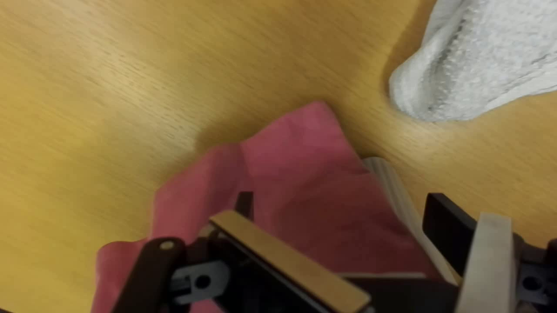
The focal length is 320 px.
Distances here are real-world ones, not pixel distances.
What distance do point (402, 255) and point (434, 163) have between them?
13.0cm

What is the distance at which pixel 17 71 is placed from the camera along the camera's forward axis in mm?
245

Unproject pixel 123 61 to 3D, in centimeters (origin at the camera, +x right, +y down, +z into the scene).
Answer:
(-11.3, -6.9, 23.0)

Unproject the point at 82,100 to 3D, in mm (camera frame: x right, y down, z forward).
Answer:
(-156, -45, 251)

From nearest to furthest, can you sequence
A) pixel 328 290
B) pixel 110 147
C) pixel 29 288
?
1. pixel 328 290
2. pixel 110 147
3. pixel 29 288

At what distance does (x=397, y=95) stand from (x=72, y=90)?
239mm

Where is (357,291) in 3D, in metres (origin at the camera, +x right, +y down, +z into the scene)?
(0.018, 0.032, 0.076)

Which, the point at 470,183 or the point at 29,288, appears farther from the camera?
the point at 29,288

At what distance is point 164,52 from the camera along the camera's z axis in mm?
222

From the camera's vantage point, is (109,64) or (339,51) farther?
(109,64)

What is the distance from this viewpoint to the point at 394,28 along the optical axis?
19.5cm

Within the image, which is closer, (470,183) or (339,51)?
(339,51)

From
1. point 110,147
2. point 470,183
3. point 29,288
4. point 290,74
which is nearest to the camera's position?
point 290,74

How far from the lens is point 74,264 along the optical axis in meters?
0.36

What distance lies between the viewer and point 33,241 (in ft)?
1.15

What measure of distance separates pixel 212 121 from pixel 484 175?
0.687ft

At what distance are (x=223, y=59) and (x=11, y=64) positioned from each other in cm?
16.7

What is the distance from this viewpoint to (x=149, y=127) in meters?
0.26

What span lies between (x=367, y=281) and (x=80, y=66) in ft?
0.81

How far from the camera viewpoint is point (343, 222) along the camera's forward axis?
15.5 cm

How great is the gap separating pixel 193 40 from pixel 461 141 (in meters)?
0.20

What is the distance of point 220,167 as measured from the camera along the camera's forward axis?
0.21 metres

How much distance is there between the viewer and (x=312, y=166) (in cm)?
19.7
